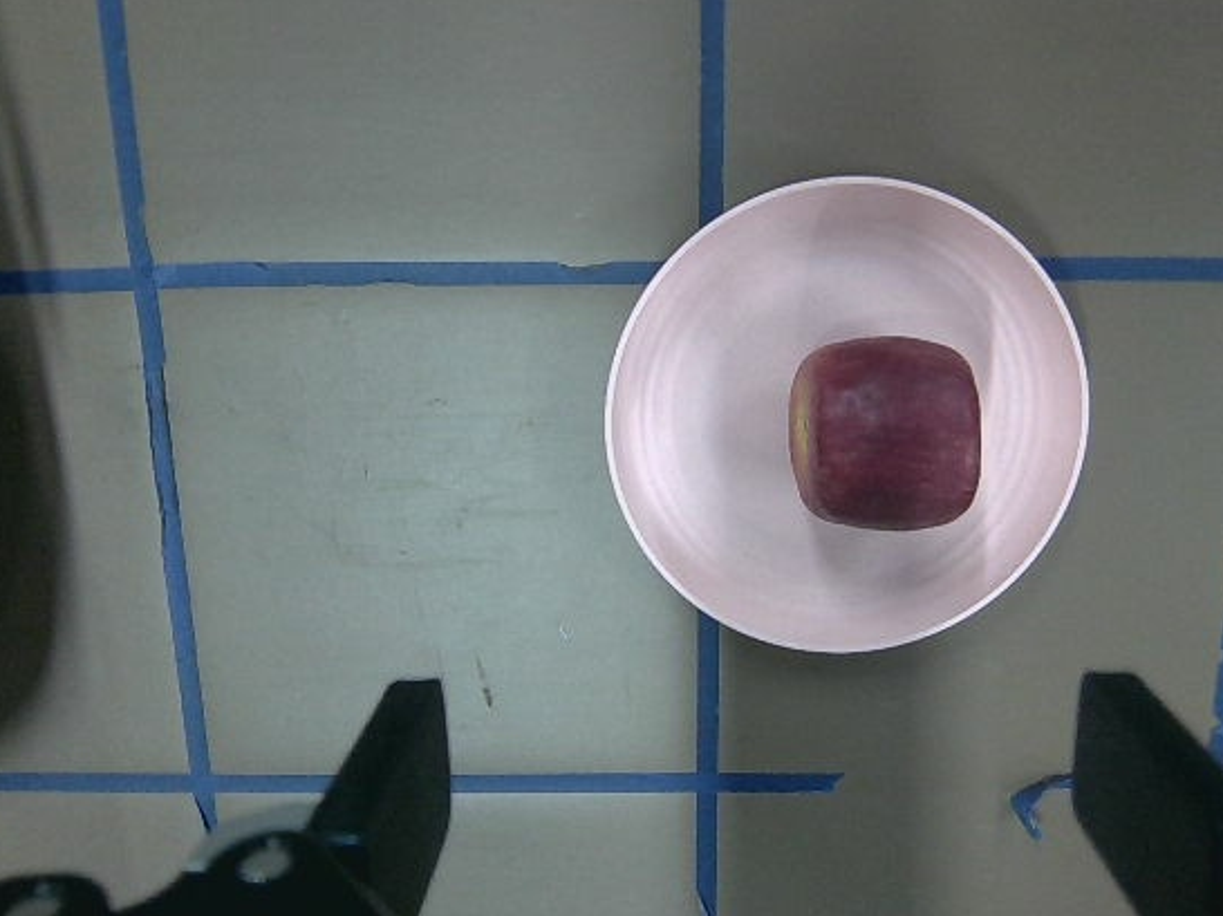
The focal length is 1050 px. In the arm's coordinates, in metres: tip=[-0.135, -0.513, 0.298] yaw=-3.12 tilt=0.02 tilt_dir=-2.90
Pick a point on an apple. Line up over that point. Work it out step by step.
Apple: at (881, 406)
Going straight down, the gripper lands at: (714, 401)
Offset right in the image ≈ 0.058 m
Offset up in the image ≈ 0.009 m
Image right, in the arm's axes = (cos(yaw), sin(yaw)) = (cos(-3.12), sin(-3.12)) = (-1.000, -0.022)
Image up, in the arm's axes = (-sin(yaw), cos(yaw)) = (0.022, -1.000)
Move = offset right * image right + offset up * image up = 0.058 * (-1.000, -0.022) + 0.009 * (0.022, -1.000) = (-0.058, -0.010) m
Target = tip + move = (-0.135, -0.513) + (-0.058, -0.010) = (-0.193, -0.523) m
Length of the move = sqrt((-0.058)^2 + (-0.010)^2) = 0.059 m
Already lined up (within 0.02 m)? 0.059 >= 0.02, so no
